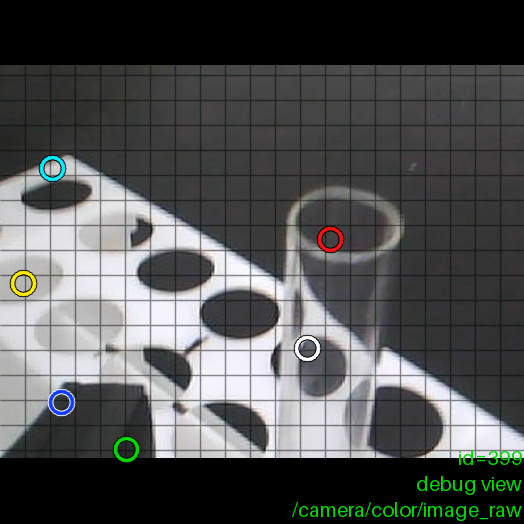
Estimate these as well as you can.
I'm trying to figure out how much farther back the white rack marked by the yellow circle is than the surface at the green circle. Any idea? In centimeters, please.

14.3 centimeters

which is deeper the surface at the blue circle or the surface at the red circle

the surface at the red circle

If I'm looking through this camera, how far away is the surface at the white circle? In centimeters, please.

13.6 centimeters

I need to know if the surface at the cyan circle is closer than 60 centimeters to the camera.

yes

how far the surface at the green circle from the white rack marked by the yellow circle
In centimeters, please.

15.4 centimeters

